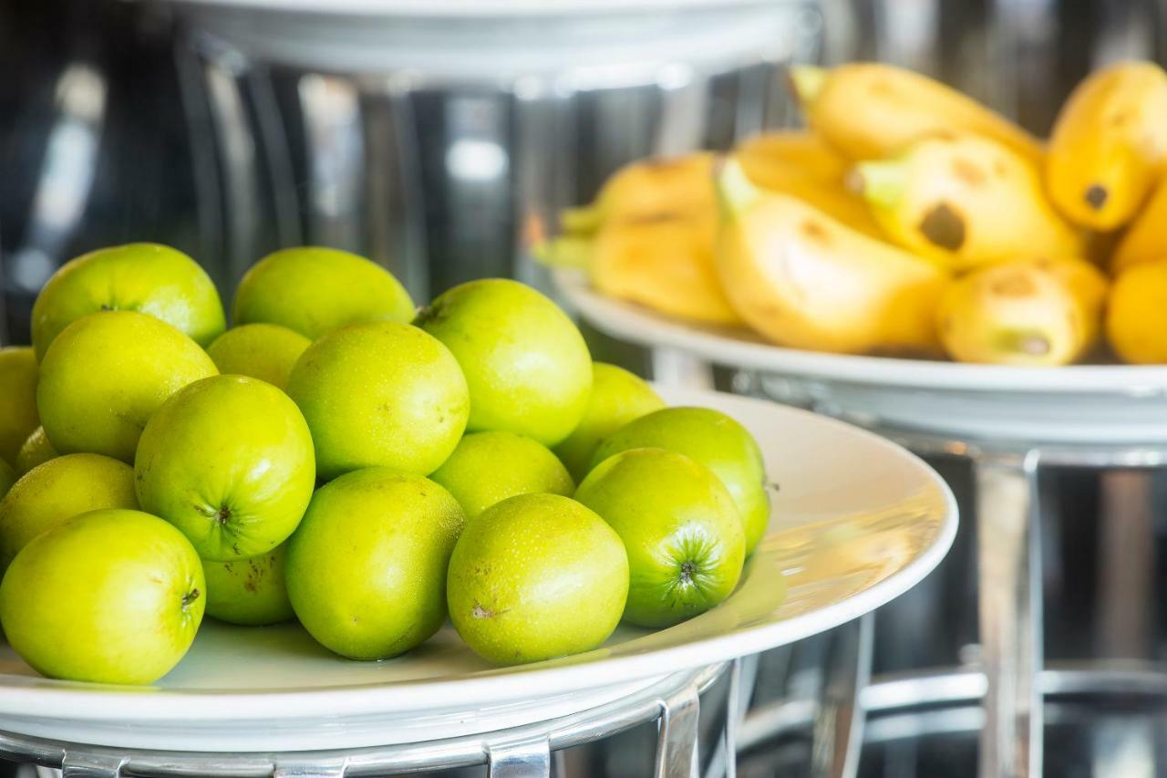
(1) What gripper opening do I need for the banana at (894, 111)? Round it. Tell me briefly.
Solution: 4 cm, roughly.
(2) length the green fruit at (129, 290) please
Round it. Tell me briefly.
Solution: 5 cm end to end.
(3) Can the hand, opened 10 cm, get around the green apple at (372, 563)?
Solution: yes
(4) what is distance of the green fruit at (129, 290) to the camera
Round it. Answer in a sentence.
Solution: I'd say 56 cm.
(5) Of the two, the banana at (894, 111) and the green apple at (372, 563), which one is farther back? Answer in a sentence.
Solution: The banana is the more distant one.
